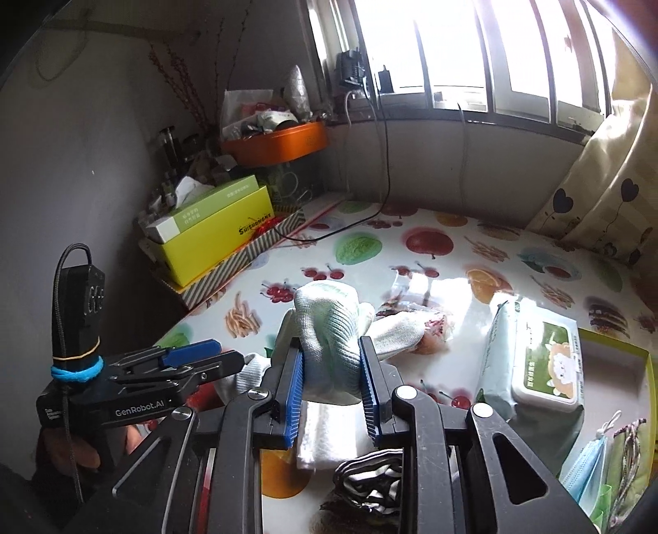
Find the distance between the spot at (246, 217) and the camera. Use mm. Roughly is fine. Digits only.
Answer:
517
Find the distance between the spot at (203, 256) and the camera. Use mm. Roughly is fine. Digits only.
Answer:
455
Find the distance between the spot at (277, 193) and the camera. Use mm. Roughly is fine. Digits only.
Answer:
598
